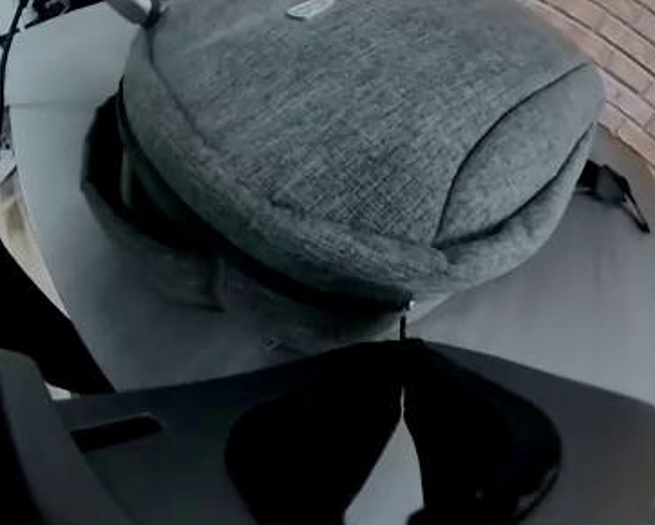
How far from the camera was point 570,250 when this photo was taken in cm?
19.4

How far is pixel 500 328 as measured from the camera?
160 mm

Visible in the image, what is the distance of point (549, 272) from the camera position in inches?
7.14

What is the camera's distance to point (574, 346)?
0.152 metres

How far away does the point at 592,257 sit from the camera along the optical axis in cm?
19.1

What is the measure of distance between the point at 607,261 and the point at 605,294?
48 mm

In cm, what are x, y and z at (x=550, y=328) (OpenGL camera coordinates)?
(15.9, -5.7, -15.9)

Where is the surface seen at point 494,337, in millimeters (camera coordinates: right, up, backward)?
(105, -54, -157)

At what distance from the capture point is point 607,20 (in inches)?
8.79

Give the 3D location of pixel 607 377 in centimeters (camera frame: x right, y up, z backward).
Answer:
(20.6, -10.5, -14.0)

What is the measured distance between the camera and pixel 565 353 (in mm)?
149

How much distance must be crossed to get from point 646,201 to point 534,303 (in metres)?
0.400

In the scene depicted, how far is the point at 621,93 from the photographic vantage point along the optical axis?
0.973ft

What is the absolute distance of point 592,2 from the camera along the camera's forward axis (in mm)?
220

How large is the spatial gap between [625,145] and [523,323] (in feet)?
2.175
